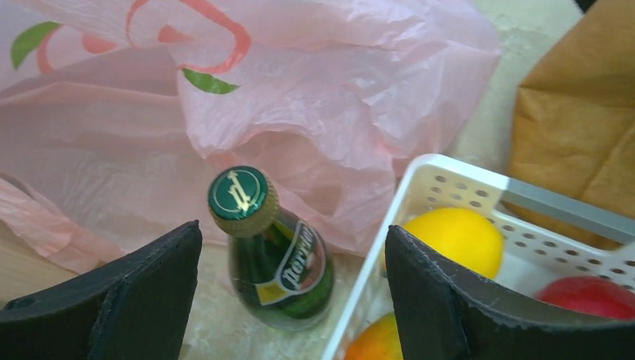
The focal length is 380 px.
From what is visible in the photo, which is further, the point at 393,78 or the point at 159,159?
the point at 159,159

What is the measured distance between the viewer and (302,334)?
29.7cm

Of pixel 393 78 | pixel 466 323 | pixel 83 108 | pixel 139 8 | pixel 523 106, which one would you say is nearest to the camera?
pixel 466 323

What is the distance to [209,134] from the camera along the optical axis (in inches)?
9.12

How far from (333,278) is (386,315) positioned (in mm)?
51

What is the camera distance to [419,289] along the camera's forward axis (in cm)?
10.5

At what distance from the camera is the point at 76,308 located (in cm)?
7.0

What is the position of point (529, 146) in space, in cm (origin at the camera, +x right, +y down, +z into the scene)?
(16.2, -2.5, 28.6)

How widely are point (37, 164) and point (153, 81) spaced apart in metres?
0.122

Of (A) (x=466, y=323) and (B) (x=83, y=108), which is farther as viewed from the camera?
(B) (x=83, y=108)

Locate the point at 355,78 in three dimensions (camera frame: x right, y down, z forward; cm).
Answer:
(2.4, -6.2, 23.0)

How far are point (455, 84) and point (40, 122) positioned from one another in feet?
1.137

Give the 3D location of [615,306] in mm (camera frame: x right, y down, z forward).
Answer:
(178, 75, 224)

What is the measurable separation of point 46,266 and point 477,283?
0.265 meters

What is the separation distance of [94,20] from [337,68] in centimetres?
13.5

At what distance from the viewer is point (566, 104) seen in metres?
0.262

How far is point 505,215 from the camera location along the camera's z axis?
0.278 meters

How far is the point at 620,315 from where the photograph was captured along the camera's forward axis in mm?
224

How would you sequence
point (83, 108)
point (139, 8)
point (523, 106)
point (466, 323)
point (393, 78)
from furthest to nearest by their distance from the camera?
point (83, 108)
point (523, 106)
point (393, 78)
point (139, 8)
point (466, 323)

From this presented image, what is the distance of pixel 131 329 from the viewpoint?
0.089 m

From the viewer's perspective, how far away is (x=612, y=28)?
0.652ft

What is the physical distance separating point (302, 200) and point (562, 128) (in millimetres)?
214

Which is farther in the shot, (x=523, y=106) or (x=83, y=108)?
(x=83, y=108)
